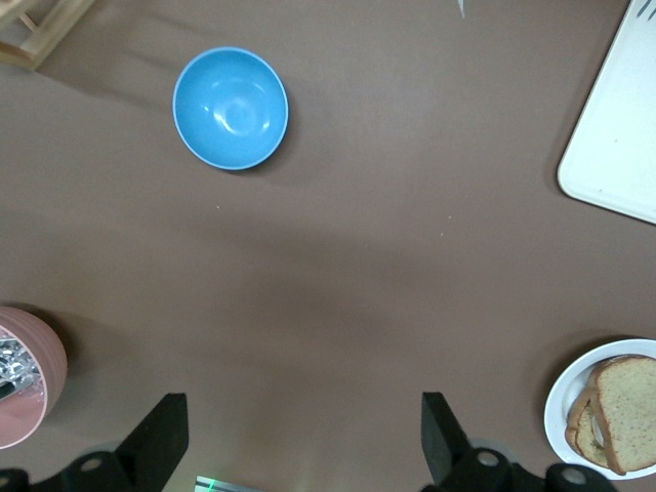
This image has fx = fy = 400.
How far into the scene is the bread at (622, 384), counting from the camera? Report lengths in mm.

The depth is 524 mm.

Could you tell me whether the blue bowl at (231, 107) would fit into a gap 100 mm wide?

nope

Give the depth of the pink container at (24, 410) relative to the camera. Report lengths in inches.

22.1 in.

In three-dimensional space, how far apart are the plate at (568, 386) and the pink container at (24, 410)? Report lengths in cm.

~77.4 cm

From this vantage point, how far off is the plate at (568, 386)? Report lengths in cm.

Roughly 55.8 cm from the viewpoint.

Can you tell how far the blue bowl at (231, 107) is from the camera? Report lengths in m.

The depth is 0.488 m.

